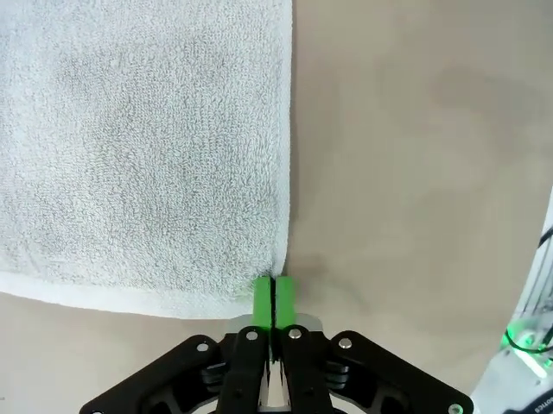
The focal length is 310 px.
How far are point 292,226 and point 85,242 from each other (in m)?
0.11

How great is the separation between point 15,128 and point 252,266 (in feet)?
0.51

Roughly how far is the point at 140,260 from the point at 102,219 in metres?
0.03

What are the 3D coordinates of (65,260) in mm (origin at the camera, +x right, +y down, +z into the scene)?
(-123, 28, 153)

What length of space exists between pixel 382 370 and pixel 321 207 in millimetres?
82

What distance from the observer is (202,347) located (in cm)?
9.8

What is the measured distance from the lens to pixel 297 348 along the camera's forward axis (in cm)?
9.6

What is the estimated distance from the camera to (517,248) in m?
0.16

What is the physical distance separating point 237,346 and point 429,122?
130 mm

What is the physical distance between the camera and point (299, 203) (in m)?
0.15

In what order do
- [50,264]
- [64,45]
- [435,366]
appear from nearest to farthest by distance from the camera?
[64,45]
[50,264]
[435,366]

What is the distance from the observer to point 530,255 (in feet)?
0.53

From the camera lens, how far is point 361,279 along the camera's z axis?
0.526 ft

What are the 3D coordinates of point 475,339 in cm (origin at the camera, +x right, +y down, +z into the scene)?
(14.4, 9.2, 18.0)

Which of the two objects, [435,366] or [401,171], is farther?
[435,366]

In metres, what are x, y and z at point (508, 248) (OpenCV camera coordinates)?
(0.147, 0.023, 0.158)

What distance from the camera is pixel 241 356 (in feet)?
0.30

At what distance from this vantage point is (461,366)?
18.8 cm

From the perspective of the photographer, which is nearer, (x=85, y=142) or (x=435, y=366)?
(x=85, y=142)

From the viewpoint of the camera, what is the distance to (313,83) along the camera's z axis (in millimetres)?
130

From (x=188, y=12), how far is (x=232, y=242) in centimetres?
11.2

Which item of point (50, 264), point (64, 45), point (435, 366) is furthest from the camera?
point (435, 366)

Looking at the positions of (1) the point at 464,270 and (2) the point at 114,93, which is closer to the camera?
(2) the point at 114,93
